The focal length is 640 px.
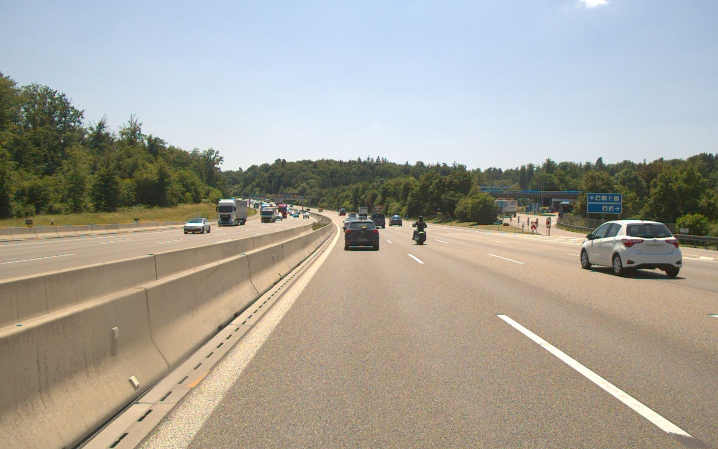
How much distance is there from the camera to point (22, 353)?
3.99 meters

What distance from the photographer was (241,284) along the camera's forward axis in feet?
37.2

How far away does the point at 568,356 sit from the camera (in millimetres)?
7269

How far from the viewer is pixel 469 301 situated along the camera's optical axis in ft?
39.0

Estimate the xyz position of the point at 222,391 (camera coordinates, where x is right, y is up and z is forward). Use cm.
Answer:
(-121, -141, 573)

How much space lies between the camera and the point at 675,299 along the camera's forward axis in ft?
40.4

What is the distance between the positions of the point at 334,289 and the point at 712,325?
7.25m

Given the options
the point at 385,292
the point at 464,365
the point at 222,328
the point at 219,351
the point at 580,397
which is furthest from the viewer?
the point at 385,292

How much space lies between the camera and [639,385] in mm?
6020

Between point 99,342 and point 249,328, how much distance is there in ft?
13.1

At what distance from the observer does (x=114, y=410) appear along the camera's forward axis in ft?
16.0

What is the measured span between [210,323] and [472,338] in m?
3.38

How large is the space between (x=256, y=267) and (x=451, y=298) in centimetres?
395

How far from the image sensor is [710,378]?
6212 mm

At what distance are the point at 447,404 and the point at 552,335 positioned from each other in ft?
12.2

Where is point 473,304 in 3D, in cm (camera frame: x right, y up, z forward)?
(206, -138, 1162)

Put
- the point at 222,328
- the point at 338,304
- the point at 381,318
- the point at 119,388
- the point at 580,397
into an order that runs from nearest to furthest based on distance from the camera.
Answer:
the point at 119,388
the point at 580,397
the point at 222,328
the point at 381,318
the point at 338,304

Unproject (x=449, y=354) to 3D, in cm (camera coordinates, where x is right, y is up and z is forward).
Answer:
(102, -140, 729)

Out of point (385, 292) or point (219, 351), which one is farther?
point (385, 292)

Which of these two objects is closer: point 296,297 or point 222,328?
point 222,328

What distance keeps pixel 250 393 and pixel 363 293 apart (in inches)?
298

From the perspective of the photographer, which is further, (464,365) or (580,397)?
(464,365)

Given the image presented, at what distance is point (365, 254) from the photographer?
88.6ft
